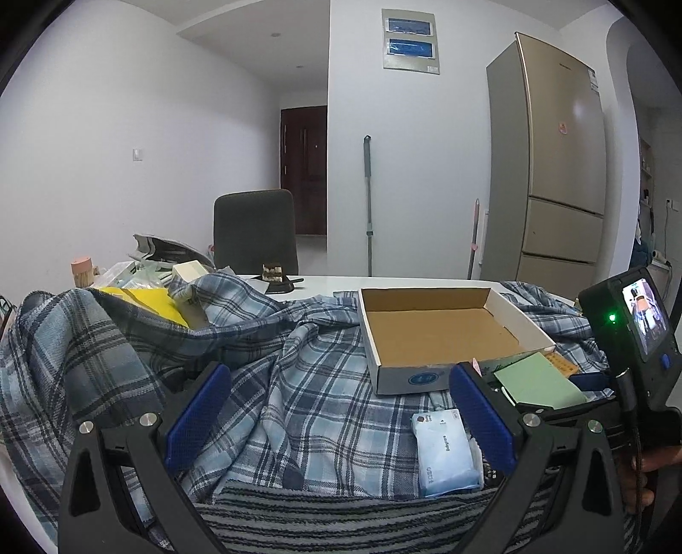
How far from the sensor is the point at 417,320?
0.39 meters

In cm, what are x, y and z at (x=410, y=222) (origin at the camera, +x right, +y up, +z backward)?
(40.1, 37.3, -143.3)

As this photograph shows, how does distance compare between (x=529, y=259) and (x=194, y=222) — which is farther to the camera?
(x=194, y=222)

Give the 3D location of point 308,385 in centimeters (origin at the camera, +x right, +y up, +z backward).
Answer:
(-3.4, -10.6, -26.9)

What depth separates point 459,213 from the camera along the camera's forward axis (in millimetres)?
1369

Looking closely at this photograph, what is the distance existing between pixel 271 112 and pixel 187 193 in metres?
2.32

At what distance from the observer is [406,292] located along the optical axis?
0.40m

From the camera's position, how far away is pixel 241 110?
7.924 feet

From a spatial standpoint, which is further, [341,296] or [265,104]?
[265,104]

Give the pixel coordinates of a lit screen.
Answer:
(645,317)

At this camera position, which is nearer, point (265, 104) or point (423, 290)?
point (423, 290)

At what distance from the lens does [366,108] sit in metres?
1.22

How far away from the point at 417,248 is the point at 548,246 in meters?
0.77

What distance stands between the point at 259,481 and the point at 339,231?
1.44 metres

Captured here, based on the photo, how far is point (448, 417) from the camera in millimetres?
186

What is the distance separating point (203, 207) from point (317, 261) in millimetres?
1574

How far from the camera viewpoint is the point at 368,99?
119.3 centimetres

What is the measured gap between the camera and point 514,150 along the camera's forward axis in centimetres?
90.6
